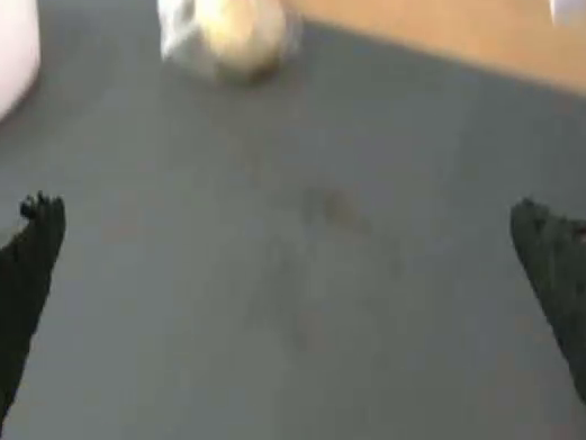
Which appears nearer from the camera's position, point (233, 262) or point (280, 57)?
point (233, 262)

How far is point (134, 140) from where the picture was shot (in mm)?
395

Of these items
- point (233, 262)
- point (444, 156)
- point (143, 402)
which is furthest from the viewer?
point (444, 156)

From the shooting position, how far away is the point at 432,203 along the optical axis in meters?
0.360

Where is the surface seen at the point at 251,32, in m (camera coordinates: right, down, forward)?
(-0.032, -0.105, 0.417)

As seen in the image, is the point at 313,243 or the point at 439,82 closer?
the point at 313,243

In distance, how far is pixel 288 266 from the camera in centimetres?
32.4

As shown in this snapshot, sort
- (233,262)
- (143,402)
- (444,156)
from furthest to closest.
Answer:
(444,156) > (233,262) > (143,402)

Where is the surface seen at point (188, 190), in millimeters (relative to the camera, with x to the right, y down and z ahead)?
(-69, -14, 363)

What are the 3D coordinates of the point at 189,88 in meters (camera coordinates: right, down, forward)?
(-0.083, -0.079, 0.440)

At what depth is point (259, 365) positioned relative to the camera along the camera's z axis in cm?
28.2

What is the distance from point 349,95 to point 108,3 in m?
0.260

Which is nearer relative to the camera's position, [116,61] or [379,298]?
[379,298]

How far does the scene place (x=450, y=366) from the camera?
0.937 ft

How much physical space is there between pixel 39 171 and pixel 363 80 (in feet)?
0.825

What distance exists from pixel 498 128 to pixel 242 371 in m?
0.243

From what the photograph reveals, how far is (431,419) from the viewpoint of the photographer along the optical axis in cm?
26.7

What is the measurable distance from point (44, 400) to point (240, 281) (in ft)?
0.370

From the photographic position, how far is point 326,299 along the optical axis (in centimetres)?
31.0

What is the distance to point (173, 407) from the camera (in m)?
0.266

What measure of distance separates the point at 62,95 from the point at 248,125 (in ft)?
0.502

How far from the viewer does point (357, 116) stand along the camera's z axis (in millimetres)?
419
